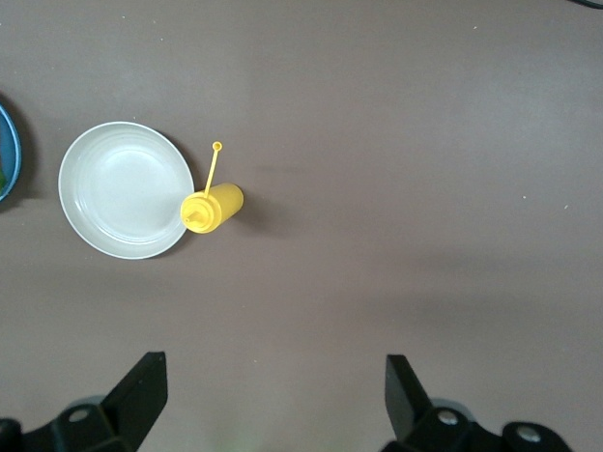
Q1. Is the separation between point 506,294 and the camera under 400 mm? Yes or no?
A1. No

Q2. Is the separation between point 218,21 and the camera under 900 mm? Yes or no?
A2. Yes

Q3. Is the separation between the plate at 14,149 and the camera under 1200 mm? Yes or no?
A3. Yes

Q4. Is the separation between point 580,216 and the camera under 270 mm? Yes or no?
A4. No

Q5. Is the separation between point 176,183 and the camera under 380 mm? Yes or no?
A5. No

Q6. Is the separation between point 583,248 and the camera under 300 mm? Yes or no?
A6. No

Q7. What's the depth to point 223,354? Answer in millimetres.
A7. 609 mm

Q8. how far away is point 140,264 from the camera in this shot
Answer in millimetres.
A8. 582 mm

